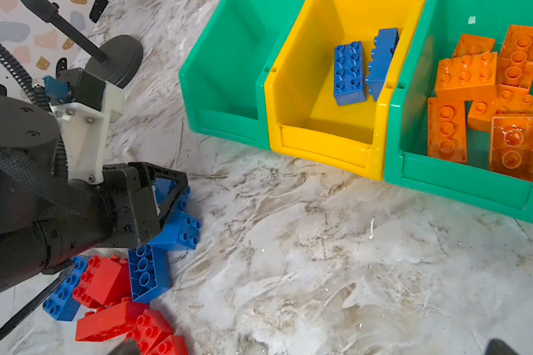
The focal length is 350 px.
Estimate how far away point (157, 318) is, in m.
0.34
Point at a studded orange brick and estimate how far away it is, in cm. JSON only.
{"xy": [520, 53], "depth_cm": 30.7}
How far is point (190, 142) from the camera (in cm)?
44.8
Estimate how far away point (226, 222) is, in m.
0.38
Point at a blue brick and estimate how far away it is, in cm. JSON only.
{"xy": [148, 260], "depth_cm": 37.0}
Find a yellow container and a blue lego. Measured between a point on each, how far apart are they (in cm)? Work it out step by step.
Yellow container: pixel (358, 2), depth ≈ 37.2 cm
Blue lego: pixel (348, 56), depth ≈ 38.3 cm
Difference in the image plane ≈ 5.2 cm
Depth difference = 38.3 - 37.2 = 1.1 cm
Distance = √(difference in the image plane² + depth difference²) = √(5.2² + 1.1²) = 5.3 cm
